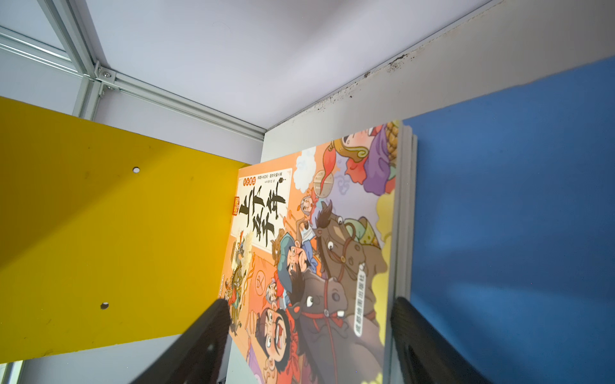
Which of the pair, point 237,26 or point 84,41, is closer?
point 237,26

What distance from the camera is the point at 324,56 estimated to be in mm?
369

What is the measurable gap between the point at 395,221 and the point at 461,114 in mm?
56

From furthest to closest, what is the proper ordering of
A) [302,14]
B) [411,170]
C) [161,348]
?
[161,348] → [302,14] → [411,170]

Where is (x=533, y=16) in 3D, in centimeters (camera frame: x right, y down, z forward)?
(20.9, -14.8, 19.8)

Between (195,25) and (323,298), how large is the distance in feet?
1.345

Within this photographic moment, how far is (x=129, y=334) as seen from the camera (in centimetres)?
22.4

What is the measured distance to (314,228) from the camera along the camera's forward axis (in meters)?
0.144

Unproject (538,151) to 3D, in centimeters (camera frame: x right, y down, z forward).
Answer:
(8.4, -1.2, 7.8)

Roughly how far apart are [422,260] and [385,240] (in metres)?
0.021

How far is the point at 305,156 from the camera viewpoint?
16.8cm

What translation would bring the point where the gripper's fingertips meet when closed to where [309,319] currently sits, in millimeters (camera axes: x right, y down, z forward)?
(1, 25, 38)

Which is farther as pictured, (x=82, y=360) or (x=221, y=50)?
(x=82, y=360)

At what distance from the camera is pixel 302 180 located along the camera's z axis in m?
0.165

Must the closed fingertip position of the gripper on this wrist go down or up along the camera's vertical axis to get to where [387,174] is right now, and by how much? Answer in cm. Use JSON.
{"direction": "up", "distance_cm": 5.7}

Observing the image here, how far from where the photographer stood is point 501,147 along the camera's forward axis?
0.087 m

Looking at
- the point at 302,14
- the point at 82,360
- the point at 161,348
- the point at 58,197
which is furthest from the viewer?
the point at 161,348

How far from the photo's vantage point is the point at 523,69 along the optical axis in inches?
7.79

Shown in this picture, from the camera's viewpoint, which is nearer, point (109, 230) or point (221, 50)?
point (109, 230)

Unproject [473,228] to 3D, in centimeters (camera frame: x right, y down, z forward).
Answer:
(6.9, 1.6, 8.9)

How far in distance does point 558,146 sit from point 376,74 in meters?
0.313

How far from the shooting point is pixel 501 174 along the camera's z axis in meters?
0.085

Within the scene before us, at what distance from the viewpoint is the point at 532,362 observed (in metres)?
0.071

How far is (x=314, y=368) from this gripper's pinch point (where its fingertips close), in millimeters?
51

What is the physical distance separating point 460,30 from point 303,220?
0.280 meters

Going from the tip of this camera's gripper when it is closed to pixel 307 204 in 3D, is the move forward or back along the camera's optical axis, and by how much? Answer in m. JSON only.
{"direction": "forward", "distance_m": 0.060}

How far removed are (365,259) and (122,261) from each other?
0.823 ft
